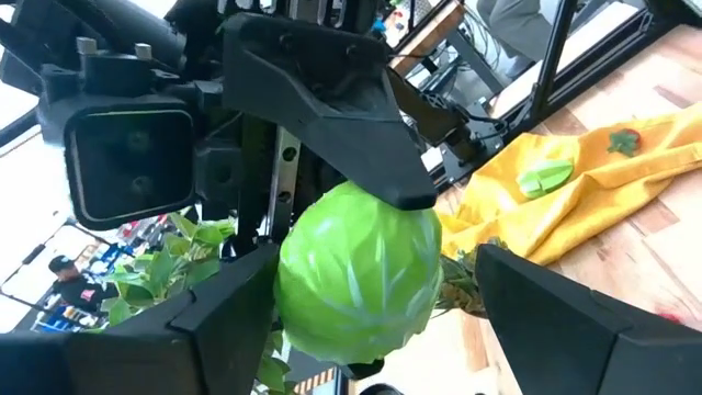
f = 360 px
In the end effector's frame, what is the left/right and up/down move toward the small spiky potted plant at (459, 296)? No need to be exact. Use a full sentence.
To center the small spiky potted plant at (459, 296) on the tool axis, the gripper moves 12 centimeters right and 21 centimeters down.

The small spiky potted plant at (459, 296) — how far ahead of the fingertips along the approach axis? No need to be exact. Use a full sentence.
Along the tool axis, the small spiky potted plant at (459, 296) sits beyond the tool tip by 28 centimeters.

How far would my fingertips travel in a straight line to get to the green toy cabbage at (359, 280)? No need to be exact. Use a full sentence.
The Euclidean distance from the gripper fingertips to the green toy cabbage at (359, 280) is 3 centimeters.

